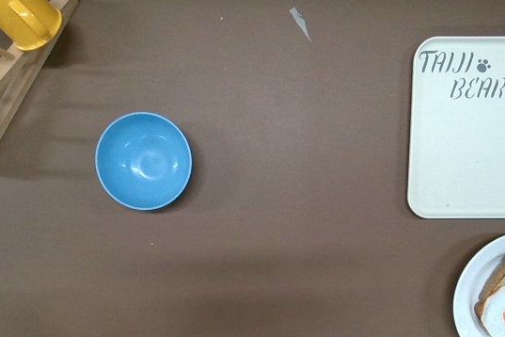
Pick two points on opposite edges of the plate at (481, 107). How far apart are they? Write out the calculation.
True size ≈ 26.8 cm
Edge pixels: (479, 37), (479, 217)
Size in the image = 217 - 37 = 180 px
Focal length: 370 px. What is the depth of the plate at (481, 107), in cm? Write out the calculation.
Depth = focal length × true size / size in the image = 370 × 26.8 / 180 = 55.1 cm
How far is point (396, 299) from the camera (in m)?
0.575
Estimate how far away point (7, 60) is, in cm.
49.4
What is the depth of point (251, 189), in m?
0.560
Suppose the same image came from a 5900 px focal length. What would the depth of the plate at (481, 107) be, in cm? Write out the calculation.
Depth = focal length × true size / size in the image = 5900 × 26.8 / 180 = 878.4 cm
